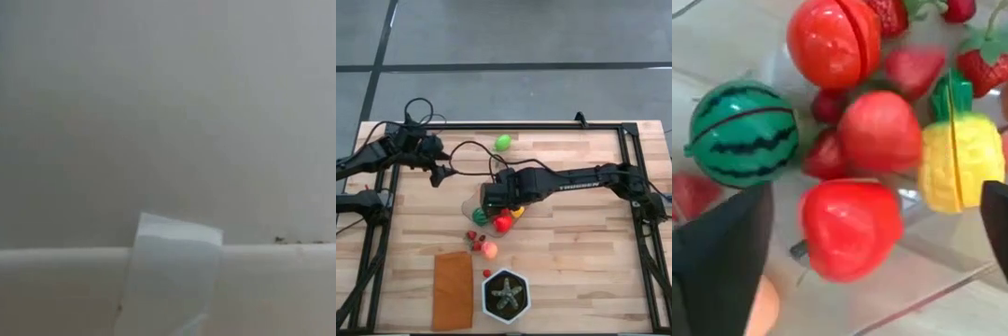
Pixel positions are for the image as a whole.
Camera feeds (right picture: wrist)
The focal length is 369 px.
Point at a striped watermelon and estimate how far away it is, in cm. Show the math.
Position in the image: (743, 134)
Edge pixels: (703, 172), (780, 96)
Size in the image = sqrt((780 - 703)**2 + (172 - 96)**2) = 108 px
Physical size ~ 5.9 cm
Distance = focal length * physical size / size in the image = 369 * 5.9 / 108 = 20.2 cm
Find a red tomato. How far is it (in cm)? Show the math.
Position in the image: (836, 40)
Edge pixels: (786, 40), (881, 40)
Size in the image = 881 - 786 = 95 px
Physical size ~ 5.1 cm
Distance = focal length * physical size / size in the image = 369 * 5.1 / 95 = 19.8 cm
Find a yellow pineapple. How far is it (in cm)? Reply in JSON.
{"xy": [961, 158], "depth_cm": 19.0}
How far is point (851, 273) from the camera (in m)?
0.197
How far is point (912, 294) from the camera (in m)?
0.242
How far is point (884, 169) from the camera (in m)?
0.204
